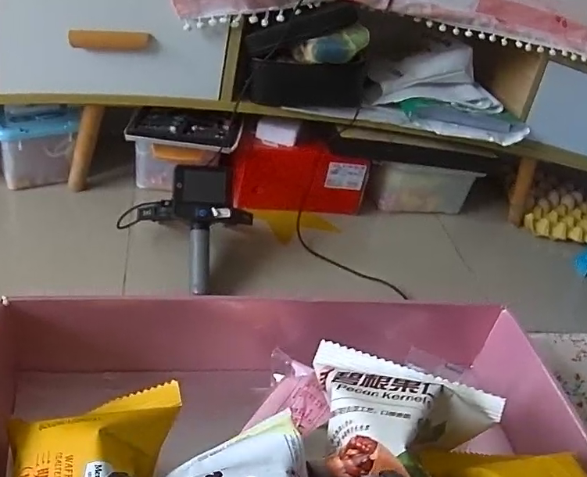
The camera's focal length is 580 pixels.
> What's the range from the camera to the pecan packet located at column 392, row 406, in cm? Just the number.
18.7
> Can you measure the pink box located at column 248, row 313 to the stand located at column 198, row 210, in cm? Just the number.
55.9
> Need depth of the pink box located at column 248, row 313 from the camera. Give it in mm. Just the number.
259
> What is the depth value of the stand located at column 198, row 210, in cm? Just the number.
80.2
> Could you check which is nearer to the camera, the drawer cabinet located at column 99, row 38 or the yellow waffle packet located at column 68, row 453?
yellow waffle packet
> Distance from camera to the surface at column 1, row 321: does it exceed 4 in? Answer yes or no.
Yes
